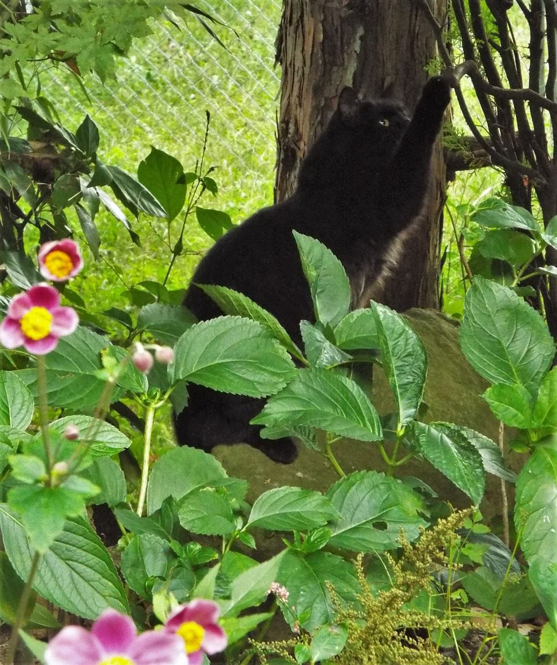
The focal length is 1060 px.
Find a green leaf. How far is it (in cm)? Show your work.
Position in the image: (323, 405)
Opposite edges: (269, 399), (378, 416)
Apparent span = sqrt((378 - 269)^2 + (416 - 399)^2) = 110 px
True span ≈ 10.3 cm
Distance from the camera = focal length * true span / apparent span = 1060 * 10.3 / 110 = 99.3 cm
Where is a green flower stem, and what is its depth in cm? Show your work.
Position in the image: (43, 409)
Opposite edges: (39, 356), (49, 474)
Apparent span = sqrt((49 - 39)^2 + (474 - 356)^2) = 118 px
True span ≈ 7.6 cm
Distance from the camera = focal length * true span / apparent span = 1060 * 7.6 / 118 = 68.3 cm
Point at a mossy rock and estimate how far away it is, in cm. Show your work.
Position in the image: (354, 455)
Opposite edges: (248, 492), (485, 383)
Apparent span = sqrt((485 - 248)^2 + (492 - 383)^2) = 261 px
True span ≈ 32.1 cm
Distance from the camera = focal length * true span / apparent span = 1060 * 32.1 / 261 = 130.4 cm
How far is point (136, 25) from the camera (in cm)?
105.3
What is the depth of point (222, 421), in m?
1.421
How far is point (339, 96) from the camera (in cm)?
156.2
